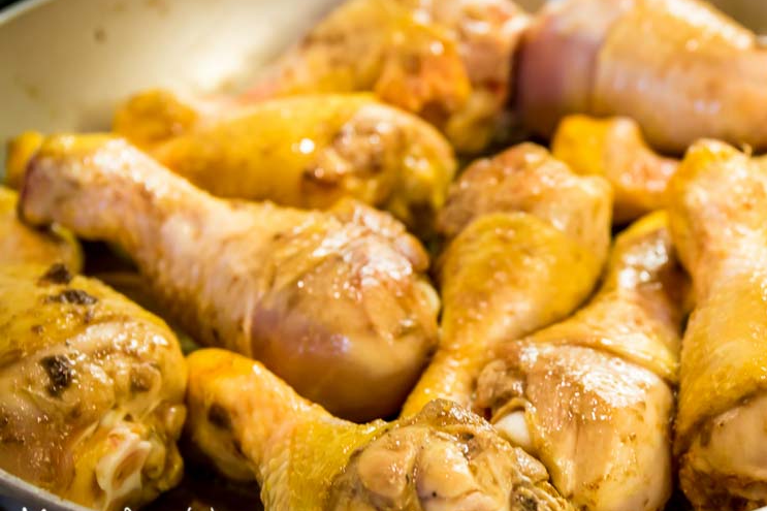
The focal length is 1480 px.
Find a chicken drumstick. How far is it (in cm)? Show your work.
Position in the image: (256, 272)
Edges: (31, 161), (427, 354)
Span in pixels = √((427 - 31)² + (354 - 161)²) = 441 px
Real span ≈ 12.0 cm
Distance from the camera = focal length × real span / span in pixels = 1480 × 12.0 / 441 = 40.3 cm
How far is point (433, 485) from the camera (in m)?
0.317
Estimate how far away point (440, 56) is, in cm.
48.9
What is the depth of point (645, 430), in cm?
35.7
